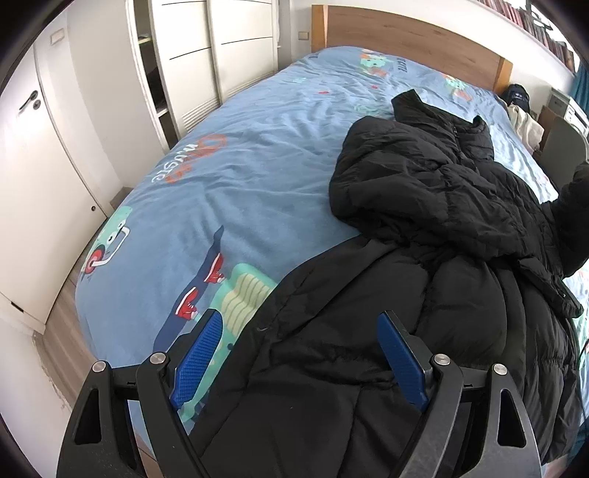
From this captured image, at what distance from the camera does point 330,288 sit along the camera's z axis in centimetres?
22.3

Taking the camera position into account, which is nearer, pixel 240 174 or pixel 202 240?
pixel 202 240

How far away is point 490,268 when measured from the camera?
0.216 meters

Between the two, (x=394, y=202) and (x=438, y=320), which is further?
(x=394, y=202)

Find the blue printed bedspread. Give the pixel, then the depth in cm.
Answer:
(258, 173), 39.5 cm

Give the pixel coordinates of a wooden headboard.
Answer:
(405, 37)

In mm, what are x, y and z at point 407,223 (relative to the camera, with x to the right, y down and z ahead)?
(131, -34, 251)

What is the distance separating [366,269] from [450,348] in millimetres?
121

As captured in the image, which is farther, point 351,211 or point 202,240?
point 202,240

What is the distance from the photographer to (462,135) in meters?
0.400

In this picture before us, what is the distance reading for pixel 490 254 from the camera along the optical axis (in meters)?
0.213

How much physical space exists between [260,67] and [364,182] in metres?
1.511

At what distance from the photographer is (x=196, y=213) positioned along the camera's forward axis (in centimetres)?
35.4

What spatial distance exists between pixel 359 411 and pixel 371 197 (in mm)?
230

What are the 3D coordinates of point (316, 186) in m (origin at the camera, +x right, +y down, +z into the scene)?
(0.029, -0.106, 0.363)

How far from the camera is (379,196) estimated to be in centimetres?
25.4

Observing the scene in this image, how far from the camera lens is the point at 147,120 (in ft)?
2.059

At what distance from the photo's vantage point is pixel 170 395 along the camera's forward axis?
53 mm

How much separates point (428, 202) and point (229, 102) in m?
0.744

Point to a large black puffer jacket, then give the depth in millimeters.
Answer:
(434, 228), 233 millimeters
